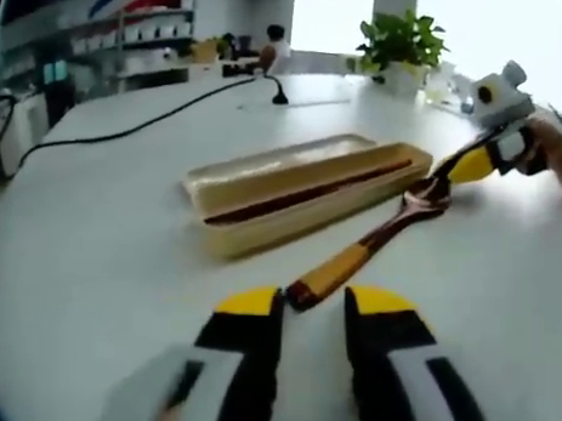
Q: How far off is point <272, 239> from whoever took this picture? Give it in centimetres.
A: 16.5cm
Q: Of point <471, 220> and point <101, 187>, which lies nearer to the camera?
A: point <471, 220>
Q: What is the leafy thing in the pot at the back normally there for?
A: Decorating the room
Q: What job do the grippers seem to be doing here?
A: They seem to be handling a wooden spoon next to an open cutlery case, perhaps to pack it away.
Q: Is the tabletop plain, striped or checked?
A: Plain
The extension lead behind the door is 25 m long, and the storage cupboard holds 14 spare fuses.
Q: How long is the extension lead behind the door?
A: The extension lead behind the door is 25 m long.
